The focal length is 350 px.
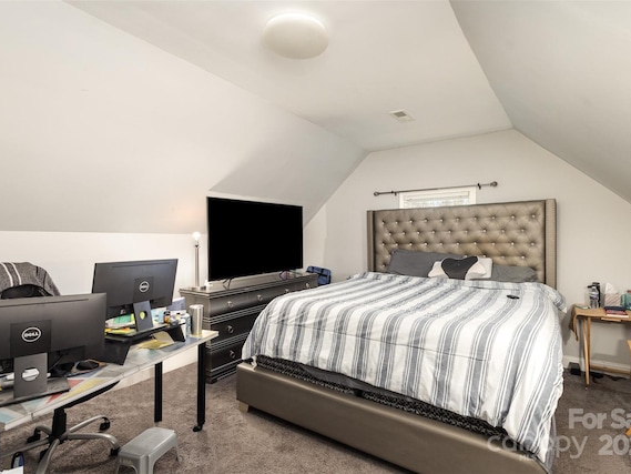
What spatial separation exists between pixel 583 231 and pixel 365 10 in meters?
3.04

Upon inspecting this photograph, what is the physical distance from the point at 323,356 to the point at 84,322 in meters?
1.30

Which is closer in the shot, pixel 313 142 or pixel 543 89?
pixel 543 89

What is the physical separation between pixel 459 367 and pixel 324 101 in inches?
91.9

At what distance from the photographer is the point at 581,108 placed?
6.20ft

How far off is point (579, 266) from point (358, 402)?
276 centimetres

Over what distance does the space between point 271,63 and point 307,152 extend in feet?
5.39

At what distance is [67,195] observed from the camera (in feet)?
8.41

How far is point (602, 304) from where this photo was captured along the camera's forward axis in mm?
3221

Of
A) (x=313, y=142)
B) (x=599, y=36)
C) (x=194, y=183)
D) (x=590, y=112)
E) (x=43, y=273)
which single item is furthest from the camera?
(x=313, y=142)

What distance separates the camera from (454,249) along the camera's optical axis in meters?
3.94

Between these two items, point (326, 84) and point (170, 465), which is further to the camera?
point (326, 84)

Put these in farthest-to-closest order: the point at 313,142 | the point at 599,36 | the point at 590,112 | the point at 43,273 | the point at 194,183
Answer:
the point at 313,142
the point at 194,183
the point at 43,273
the point at 590,112
the point at 599,36

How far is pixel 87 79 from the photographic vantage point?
6.82ft

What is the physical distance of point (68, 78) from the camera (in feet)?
6.63

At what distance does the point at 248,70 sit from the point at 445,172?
261 cm

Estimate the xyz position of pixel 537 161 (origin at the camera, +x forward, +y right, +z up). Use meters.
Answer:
(3.55, 2.30, 0.78)

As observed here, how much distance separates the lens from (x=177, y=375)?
11.1 feet

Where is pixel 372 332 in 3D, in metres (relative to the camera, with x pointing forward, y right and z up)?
(2.07, 0.34, -0.57)

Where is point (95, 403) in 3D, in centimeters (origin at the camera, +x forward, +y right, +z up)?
(281, -171, -130)

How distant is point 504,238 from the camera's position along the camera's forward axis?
363 cm

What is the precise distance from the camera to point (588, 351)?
2.99 meters

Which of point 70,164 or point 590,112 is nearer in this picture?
point 590,112
